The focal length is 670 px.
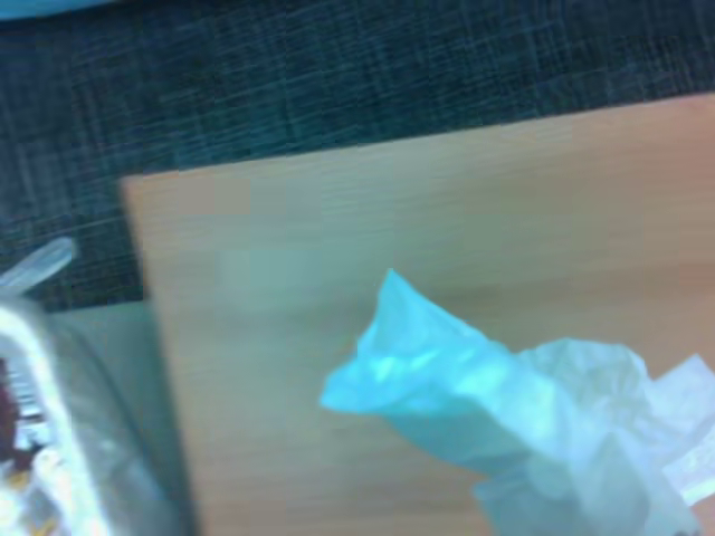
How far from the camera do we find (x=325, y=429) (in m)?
0.294

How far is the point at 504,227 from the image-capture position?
0.283m

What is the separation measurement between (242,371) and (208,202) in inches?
2.99

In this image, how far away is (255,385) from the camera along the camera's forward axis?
29.5 cm

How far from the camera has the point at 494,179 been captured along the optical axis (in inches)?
11.14

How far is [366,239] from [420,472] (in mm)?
104

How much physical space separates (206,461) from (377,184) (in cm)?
14.5

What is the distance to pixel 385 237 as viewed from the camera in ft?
0.944

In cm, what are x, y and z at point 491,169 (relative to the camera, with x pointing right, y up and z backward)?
(5.2, 4.3, -28.3)

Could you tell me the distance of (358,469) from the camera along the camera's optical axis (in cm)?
29.4

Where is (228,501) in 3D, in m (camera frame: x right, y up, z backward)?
(-0.062, -0.104, -0.303)

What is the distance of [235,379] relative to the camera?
295 millimetres

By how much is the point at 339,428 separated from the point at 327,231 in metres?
0.086

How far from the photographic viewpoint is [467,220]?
284mm

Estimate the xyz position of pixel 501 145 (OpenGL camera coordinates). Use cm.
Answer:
(5.6, 5.3, -28.3)

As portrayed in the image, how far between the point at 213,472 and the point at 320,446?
0.050 meters

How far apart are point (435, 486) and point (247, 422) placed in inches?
3.41

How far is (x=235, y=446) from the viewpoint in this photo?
0.299 metres
